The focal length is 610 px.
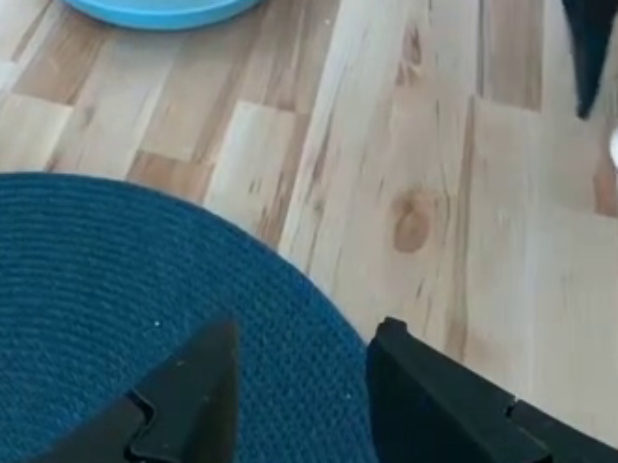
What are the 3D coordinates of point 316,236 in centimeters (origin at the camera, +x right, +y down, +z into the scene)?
(0.3, 0.3, 31.9)

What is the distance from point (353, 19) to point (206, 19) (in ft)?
0.320

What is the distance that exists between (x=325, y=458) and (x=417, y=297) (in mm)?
93

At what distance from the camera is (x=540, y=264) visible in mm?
329

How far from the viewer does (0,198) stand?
11.96 inches

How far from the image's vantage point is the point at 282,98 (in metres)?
0.363

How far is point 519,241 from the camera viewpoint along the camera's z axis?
0.335m

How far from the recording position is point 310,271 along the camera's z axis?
1.013 feet

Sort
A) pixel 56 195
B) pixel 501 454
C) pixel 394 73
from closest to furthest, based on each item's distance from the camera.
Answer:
1. pixel 501 454
2. pixel 56 195
3. pixel 394 73

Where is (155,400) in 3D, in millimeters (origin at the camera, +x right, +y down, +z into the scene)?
(-19, 20, 71)

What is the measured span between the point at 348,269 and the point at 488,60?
0.598ft

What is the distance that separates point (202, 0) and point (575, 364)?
0.303 metres

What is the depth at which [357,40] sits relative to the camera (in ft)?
1.293

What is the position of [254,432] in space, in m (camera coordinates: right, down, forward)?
(-0.024, 0.089, 0.265)

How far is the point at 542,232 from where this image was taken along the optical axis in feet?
1.114

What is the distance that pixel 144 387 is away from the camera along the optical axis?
2.96 inches

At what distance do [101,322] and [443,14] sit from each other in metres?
0.299

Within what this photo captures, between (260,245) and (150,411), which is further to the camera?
(260,245)

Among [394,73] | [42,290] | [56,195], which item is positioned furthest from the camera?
[394,73]

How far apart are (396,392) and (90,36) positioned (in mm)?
347

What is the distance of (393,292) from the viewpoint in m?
0.310

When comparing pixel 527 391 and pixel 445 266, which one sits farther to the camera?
pixel 445 266

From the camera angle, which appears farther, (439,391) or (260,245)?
(260,245)
